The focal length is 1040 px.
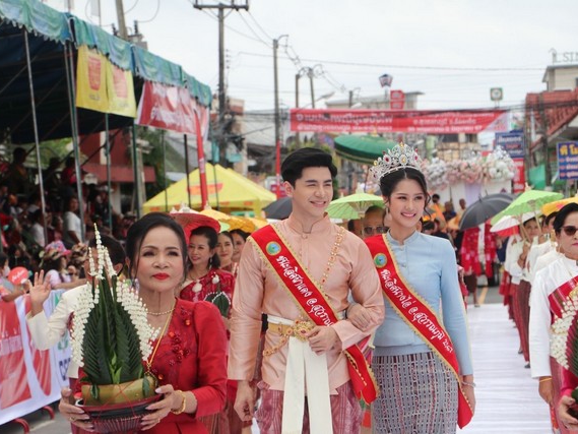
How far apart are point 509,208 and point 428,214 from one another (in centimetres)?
582

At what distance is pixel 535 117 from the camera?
51642 mm

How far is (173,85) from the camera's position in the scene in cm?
1504

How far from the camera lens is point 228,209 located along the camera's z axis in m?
21.0

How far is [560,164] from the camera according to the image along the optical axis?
94.4 ft

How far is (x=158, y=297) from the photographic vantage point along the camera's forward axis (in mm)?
3798

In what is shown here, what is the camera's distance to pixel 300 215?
14.8 feet

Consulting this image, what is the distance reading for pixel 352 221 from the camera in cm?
916

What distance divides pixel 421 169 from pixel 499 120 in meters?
30.6

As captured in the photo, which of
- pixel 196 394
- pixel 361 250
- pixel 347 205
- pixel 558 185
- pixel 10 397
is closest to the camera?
pixel 196 394

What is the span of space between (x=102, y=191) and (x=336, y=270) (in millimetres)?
15021

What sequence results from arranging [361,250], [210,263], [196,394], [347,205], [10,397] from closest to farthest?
[196,394], [361,250], [210,263], [10,397], [347,205]

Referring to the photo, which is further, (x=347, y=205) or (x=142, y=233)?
(x=347, y=205)

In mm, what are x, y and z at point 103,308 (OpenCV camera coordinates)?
(-613, 302, 3430)

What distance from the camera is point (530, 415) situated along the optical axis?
878 cm

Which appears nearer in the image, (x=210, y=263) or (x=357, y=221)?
(x=210, y=263)

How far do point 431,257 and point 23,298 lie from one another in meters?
4.84

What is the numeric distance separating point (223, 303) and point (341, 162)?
5388cm

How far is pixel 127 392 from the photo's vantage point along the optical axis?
3376 mm

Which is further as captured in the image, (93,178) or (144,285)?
(93,178)

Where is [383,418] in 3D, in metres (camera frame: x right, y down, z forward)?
(0.45, 0.95, 4.90)

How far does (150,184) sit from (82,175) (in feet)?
32.0

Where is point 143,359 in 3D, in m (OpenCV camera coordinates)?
(-0.49, 0.48, 3.53)
